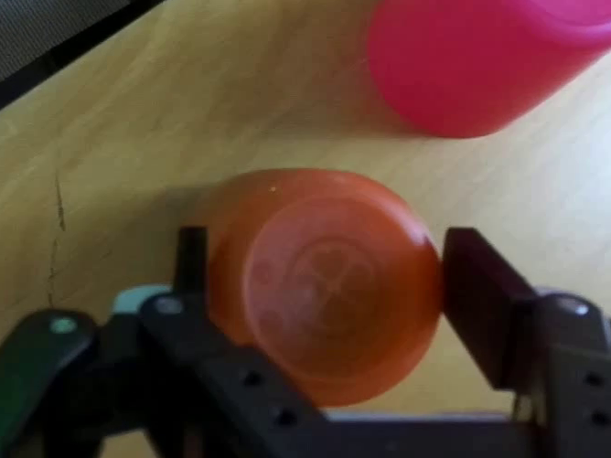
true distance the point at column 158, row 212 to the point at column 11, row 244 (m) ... 0.058
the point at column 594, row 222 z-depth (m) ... 0.293
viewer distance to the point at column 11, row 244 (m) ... 0.245
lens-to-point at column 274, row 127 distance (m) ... 0.269
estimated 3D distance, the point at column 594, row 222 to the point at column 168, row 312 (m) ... 0.224
